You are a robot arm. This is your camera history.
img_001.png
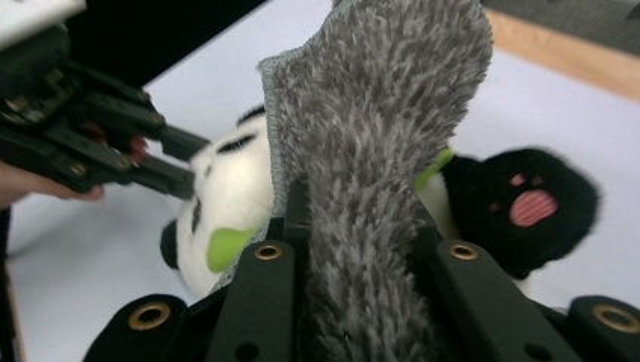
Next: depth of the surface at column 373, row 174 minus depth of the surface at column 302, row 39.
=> -30.5 centimeters
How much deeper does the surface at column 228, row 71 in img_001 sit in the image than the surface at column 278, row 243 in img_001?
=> 30.8 centimeters
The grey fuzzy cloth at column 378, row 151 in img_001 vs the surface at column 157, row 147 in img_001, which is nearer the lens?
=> the grey fuzzy cloth at column 378, row 151 in img_001
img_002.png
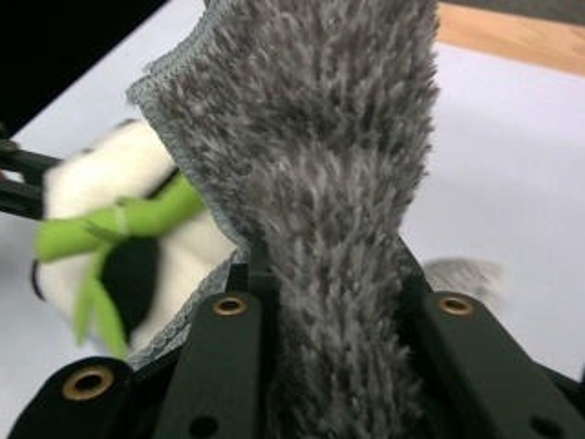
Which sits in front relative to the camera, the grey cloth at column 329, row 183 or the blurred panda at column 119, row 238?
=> the grey cloth
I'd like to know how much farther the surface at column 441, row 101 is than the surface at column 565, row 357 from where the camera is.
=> 10.2 centimeters
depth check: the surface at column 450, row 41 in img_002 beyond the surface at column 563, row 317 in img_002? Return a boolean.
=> true
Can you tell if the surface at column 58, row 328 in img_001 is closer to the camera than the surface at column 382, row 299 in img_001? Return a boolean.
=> false
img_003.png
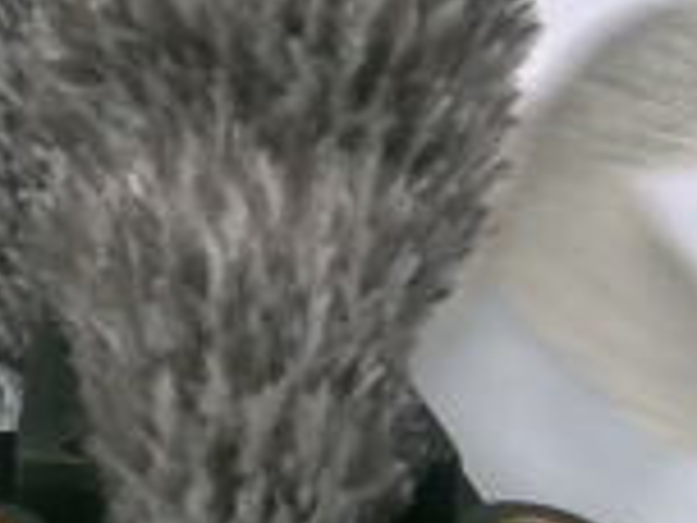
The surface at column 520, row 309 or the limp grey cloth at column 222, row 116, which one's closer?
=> the limp grey cloth at column 222, row 116
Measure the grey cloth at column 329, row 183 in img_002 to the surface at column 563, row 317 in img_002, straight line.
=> 19.6 centimeters
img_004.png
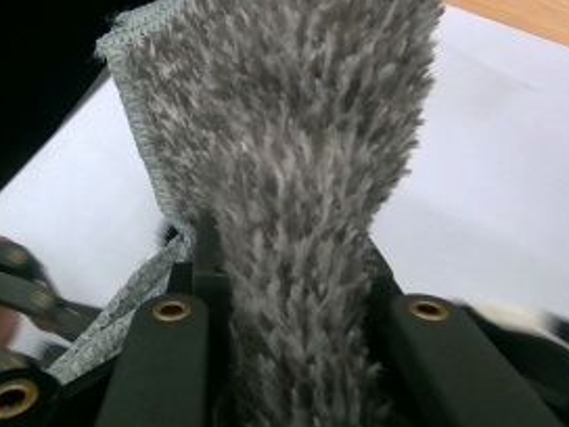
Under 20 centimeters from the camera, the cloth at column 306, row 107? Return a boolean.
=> true
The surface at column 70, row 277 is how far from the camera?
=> 36.9 centimeters
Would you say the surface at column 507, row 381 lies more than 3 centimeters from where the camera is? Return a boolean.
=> true
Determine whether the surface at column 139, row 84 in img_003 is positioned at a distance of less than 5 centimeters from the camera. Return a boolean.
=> false
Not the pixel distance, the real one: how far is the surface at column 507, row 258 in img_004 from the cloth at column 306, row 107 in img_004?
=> 23.5 centimeters
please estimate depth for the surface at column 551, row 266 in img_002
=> 22.3 centimeters
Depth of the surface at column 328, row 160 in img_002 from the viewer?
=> 8.0 centimeters
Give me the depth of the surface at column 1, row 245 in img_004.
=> 17.4 centimeters
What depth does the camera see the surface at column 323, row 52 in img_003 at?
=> 8.4 centimeters
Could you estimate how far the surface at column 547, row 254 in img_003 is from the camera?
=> 22.0 centimeters
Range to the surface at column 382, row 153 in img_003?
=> 8.5 centimeters
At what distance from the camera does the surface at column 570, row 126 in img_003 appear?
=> 23.2 centimeters
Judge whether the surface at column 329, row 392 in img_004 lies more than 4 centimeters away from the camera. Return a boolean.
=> true
